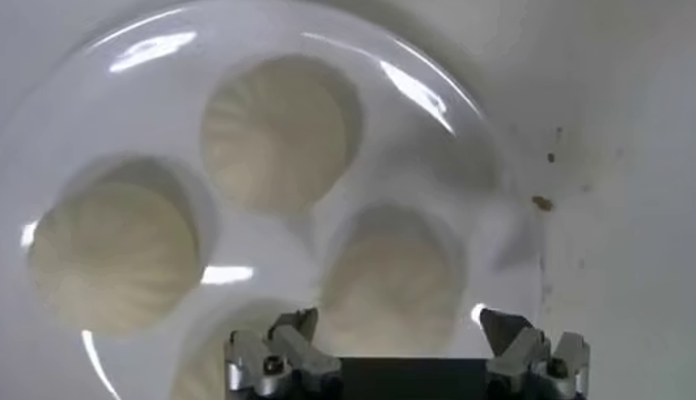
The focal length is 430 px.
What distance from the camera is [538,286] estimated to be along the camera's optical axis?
0.251m

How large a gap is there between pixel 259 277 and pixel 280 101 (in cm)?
10.2

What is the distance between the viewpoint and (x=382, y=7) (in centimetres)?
25.8

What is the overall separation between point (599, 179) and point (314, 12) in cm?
20.0

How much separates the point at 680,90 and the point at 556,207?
11.2cm

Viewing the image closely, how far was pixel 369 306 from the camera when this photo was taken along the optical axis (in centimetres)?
25.3

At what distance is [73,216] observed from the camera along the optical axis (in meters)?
0.242

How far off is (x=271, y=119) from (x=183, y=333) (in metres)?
0.133

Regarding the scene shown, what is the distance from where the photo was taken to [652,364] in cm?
26.3

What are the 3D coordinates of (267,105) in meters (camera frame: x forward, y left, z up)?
(0.245, 0.044, 0.053)

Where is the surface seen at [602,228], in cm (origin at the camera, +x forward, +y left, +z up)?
(26.2, -16.3, -1.8)

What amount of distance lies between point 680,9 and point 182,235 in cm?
33.9

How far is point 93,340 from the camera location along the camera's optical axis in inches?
9.72

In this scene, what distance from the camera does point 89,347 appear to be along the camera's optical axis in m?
0.246

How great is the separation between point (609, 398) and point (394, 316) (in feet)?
0.507

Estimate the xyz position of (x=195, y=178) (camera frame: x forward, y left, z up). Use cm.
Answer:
(24.8, 8.5, 1.2)

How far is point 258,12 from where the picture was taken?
23.2 cm

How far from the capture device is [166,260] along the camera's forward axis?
24.9 cm

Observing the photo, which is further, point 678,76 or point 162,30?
point 678,76
